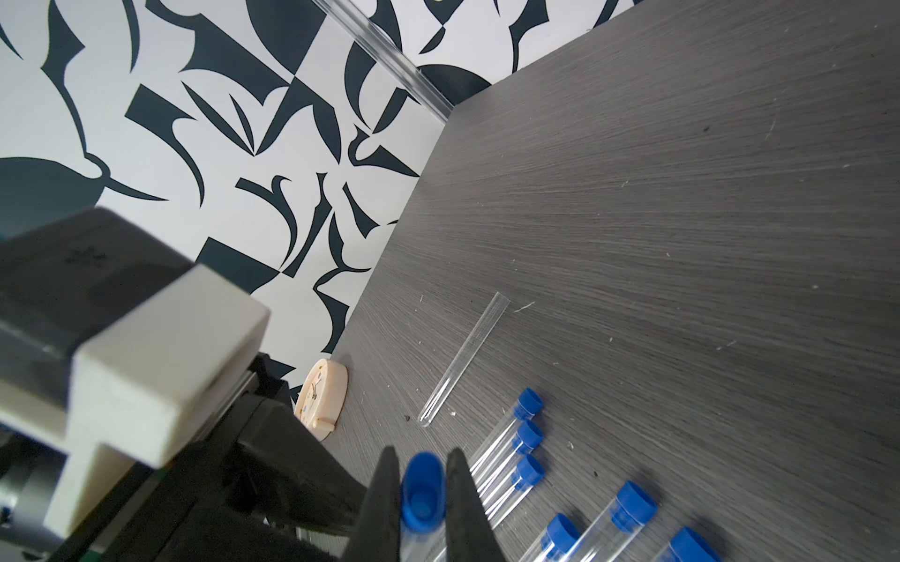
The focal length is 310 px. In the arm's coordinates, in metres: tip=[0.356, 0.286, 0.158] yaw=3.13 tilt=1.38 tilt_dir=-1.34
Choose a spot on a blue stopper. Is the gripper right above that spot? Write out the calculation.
Blue stopper: at (423, 492)
Going straight down, the gripper lands at: (436, 462)
Gap right in the image ≈ 0.011 m, ignoring height (the point only appears left of the landing spot because of the viewpoint)
Gap up in the image ≈ -0.012 m
Image right, in the arm's axes = (cos(yaw), sin(yaw)) = (cos(3.13), sin(3.13)) = (-1.000, 0.012)
Image up, in the arm's axes = (-sin(yaw), cos(yaw)) = (-0.012, -1.000)
Move = gap right × image right + gap up × image up = 0.011 × (-1.000, 0.012) + (-0.012) × (-0.012, -1.000) = (-0.011, 0.012) m
Target = tip + move = (0.356, 0.286) + (-0.011, 0.012) = (0.345, 0.298) m
Length of the move = √((-0.011)² + 0.012²) = 0.016 m
Lined up (within 0.02 m)? 0.016 < 0.02, so yes
